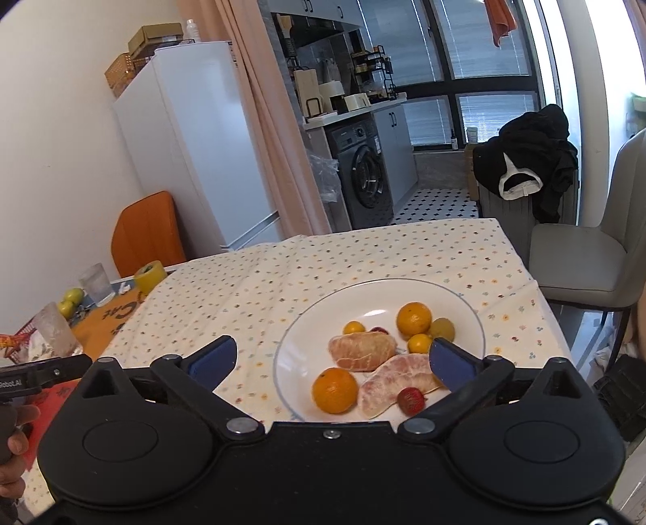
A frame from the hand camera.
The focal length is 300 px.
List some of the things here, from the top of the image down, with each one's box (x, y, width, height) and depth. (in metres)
- white refrigerator: [114, 42, 169, 215]; 0.914 m
- black washing machine: [325, 113, 69, 116]; 1.798 m
- orange chair: [111, 191, 76, 86]; 1.171 m
- yellow tape roll: [134, 260, 34, 35]; 0.604 m
- clear plastic cup: [79, 263, 37, 44]; 0.627 m
- white plate: [274, 279, 211, 149]; 0.318 m
- orange fruit: [396, 302, 36, 35]; 0.301 m
- small yellow fruit: [430, 318, 25, 24]; 0.283 m
- small yellow fruit: [343, 321, 23, 13]; 0.325 m
- peeled pomelo segment: [328, 332, 68, 40]; 0.288 m
- small yellow fruit: [407, 334, 25, 20]; 0.282 m
- peeled pomelo segment: [357, 354, 85, 65]; 0.252 m
- orange fruit: [312, 368, 47, 46]; 0.249 m
- red fruit: [397, 387, 28, 30]; 0.226 m

